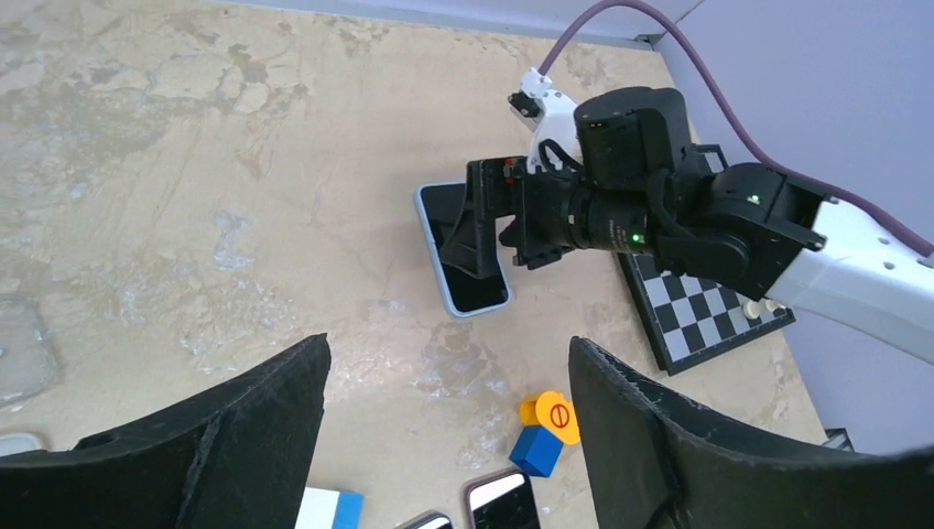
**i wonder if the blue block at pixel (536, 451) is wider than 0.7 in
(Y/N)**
Y

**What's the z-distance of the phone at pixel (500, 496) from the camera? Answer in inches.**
17.8 in.

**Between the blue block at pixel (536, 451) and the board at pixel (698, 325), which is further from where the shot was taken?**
The farther one is the board.

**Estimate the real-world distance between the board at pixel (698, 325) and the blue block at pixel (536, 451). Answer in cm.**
I get 31.7 cm.

